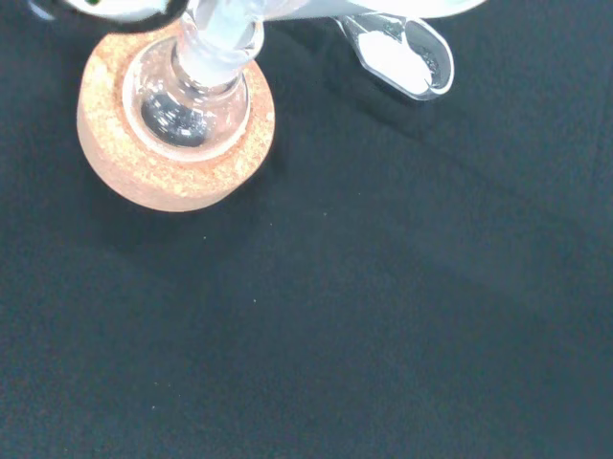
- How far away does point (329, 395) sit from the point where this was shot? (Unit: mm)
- About 274mm.
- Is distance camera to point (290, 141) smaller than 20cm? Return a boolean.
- False
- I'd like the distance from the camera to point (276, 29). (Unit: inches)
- About 11.8in.
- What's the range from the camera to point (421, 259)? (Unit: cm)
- About 31.2cm.
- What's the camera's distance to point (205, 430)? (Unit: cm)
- About 24.8cm.
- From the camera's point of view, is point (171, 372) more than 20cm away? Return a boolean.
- True
